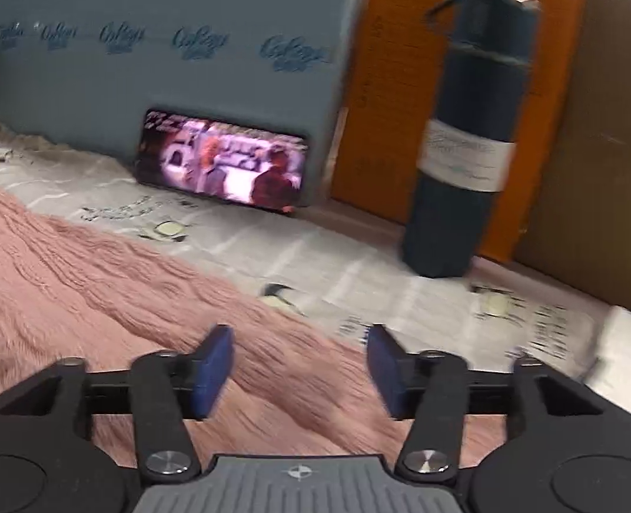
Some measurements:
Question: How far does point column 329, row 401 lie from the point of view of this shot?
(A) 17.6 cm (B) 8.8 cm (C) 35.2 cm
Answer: (A) 17.6 cm

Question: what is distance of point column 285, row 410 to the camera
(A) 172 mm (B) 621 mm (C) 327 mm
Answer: (A) 172 mm

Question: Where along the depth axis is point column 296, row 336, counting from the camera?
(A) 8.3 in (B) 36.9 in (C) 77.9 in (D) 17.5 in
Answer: (A) 8.3 in

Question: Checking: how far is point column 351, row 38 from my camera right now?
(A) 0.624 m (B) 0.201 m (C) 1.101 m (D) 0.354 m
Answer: (D) 0.354 m

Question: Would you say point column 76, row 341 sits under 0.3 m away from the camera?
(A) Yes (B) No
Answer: (A) Yes

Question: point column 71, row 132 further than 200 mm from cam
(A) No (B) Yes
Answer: (B) Yes

